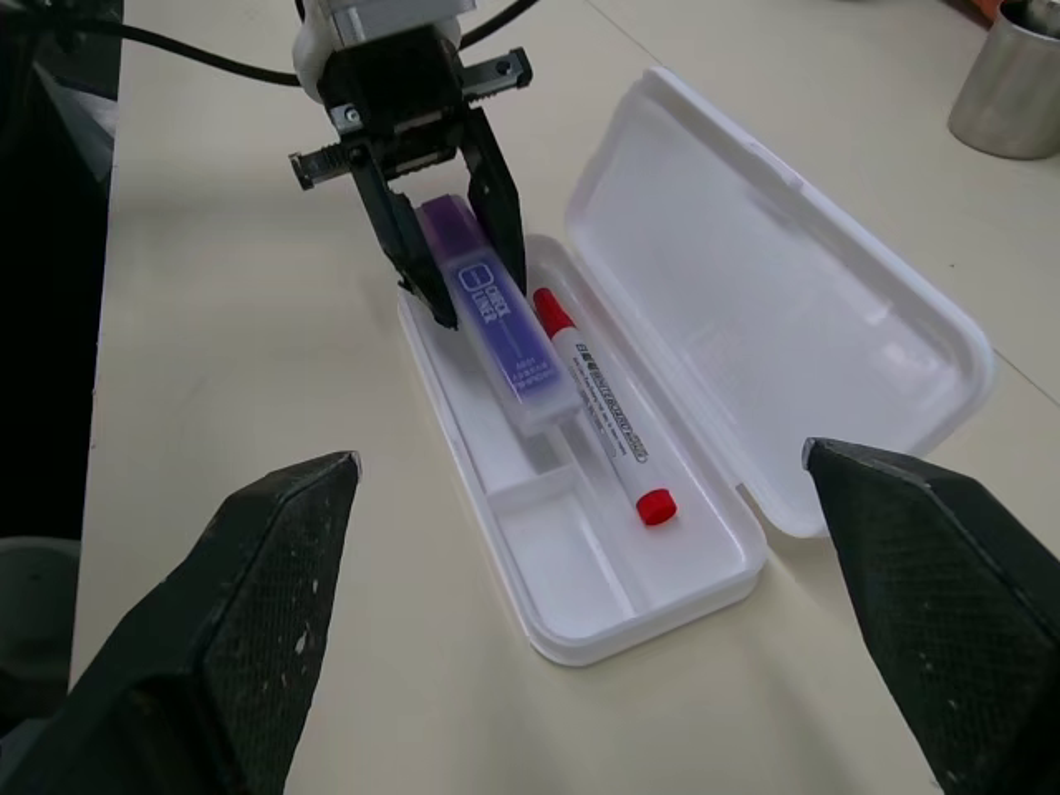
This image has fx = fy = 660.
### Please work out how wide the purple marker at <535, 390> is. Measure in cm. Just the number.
2.8

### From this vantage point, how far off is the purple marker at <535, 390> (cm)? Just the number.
23.8

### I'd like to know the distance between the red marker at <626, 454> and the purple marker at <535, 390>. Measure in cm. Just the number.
4.6

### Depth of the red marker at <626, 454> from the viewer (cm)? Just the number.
25.4

